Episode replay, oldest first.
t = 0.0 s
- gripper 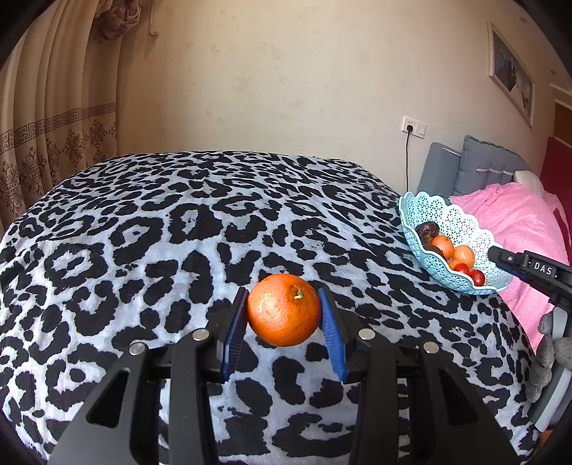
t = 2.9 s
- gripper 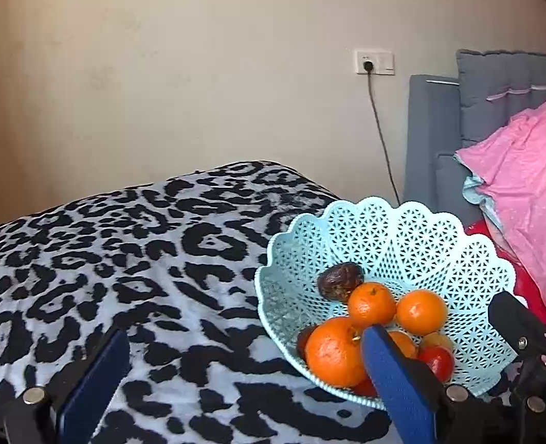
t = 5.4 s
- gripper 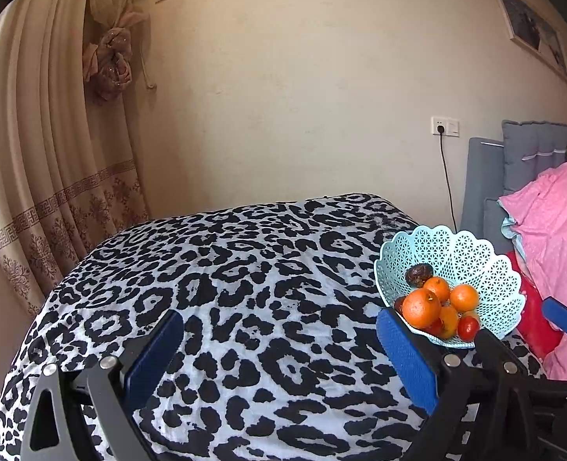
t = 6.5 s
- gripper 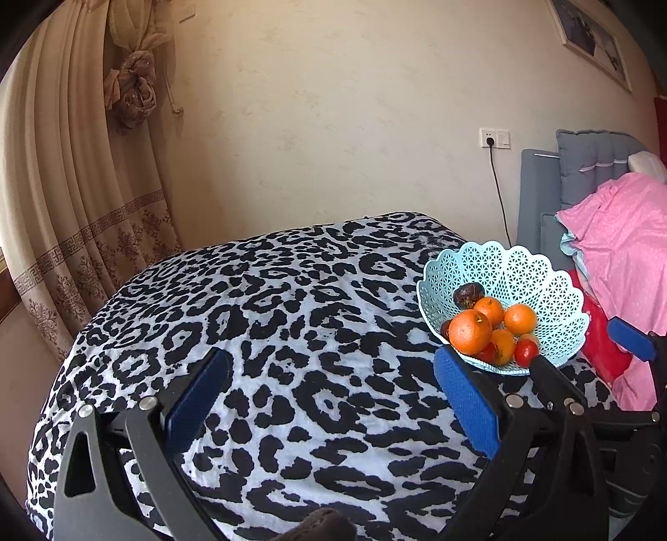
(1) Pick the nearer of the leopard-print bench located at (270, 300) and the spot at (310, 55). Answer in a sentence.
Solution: Weighing the leopard-print bench located at (270, 300) against the spot at (310, 55) for camera distance, the nearer is the leopard-print bench located at (270, 300).
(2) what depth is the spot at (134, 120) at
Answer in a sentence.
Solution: The range from the camera to the spot at (134, 120) is 660 millimeters.
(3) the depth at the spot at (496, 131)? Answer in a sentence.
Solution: Measured from the camera, the spot at (496, 131) is 858 millimeters away.
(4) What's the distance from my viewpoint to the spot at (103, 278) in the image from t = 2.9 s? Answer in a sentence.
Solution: Along the camera's viewing axis, the spot at (103, 278) in the image from t = 2.9 s is 297 millimeters out.
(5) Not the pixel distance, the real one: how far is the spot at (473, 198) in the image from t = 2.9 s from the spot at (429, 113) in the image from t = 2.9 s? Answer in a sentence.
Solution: The vector from the spot at (473, 198) in the image from t = 2.9 s to the spot at (429, 113) in the image from t = 2.9 s has a length of 354 millimeters.
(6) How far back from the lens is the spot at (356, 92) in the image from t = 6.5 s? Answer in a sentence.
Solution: Along the camera's viewing axis, the spot at (356, 92) in the image from t = 6.5 s is 829 millimeters out.
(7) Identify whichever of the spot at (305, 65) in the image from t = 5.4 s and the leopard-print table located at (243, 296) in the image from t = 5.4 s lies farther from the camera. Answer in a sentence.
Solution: Seen from the camera, of the spot at (305, 65) in the image from t = 5.4 s and the leopard-print table located at (243, 296) in the image from t = 5.4 s the further one is the spot at (305, 65) in the image from t = 5.4 s.
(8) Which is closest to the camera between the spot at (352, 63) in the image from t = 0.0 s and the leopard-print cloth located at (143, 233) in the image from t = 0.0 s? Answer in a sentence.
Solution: Looking at the spot at (352, 63) in the image from t = 0.0 s and the leopard-print cloth located at (143, 233) in the image from t = 0.0 s, what sits nearer the lens is the leopard-print cloth located at (143, 233) in the image from t = 0.0 s.
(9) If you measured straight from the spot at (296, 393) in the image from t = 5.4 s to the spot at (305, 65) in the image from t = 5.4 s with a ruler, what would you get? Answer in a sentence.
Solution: The direct distance between the spot at (296, 393) in the image from t = 5.4 s and the spot at (305, 65) in the image from t = 5.4 s works out to 1102 millimeters.
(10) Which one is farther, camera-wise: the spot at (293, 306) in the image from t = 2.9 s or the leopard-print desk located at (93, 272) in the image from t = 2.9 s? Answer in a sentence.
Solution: In terms of distance to the camera, between the spot at (293, 306) in the image from t = 2.9 s and the leopard-print desk located at (93, 272) in the image from t = 2.9 s the larger belongs to the leopard-print desk located at (93, 272) in the image from t = 2.9 s.
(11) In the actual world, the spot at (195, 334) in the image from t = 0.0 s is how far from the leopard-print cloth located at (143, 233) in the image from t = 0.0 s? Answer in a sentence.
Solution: The estimated distance from the leopard-print cloth located at (143, 233) in the image from t = 0.0 s to the spot at (195, 334) in the image from t = 0.0 s is 196 millimeters.
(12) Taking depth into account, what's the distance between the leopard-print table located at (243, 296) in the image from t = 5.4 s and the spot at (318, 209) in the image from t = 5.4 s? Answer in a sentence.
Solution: The estimated distance from the spot at (318, 209) in the image from t = 5.4 s to the leopard-print table located at (243, 296) in the image from t = 5.4 s is 299 millimeters.
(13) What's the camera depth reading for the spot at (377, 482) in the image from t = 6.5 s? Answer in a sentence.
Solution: The camera is separated from the spot at (377, 482) in the image from t = 6.5 s by 151 millimeters.
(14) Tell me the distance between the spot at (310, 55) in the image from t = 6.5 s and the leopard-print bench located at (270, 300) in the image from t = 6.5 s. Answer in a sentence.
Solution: The distance of the spot at (310, 55) in the image from t = 6.5 s from the leopard-print bench located at (270, 300) in the image from t = 6.5 s is about 994 millimeters.
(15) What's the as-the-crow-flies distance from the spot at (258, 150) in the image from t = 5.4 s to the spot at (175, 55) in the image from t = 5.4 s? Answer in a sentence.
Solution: From the spot at (258, 150) in the image from t = 5.4 s to the spot at (175, 55) in the image from t = 5.4 s it is 646 millimeters.
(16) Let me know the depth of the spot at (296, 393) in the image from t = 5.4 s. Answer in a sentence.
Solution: The spot at (296, 393) in the image from t = 5.4 s appears at a camera distance of 196 millimeters.
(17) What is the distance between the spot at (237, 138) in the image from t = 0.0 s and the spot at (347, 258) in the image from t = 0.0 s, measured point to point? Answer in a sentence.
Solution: Measured point to point, the spot at (237, 138) in the image from t = 0.0 s and the spot at (347, 258) in the image from t = 0.0 s are 879 millimeters apart.
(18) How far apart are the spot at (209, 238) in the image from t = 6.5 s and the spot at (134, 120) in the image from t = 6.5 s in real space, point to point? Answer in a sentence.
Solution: The distance of the spot at (209, 238) in the image from t = 6.5 s from the spot at (134, 120) in the image from t = 6.5 s is about 683 millimeters.
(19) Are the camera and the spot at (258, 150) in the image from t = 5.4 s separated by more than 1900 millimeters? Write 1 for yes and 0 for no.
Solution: 0
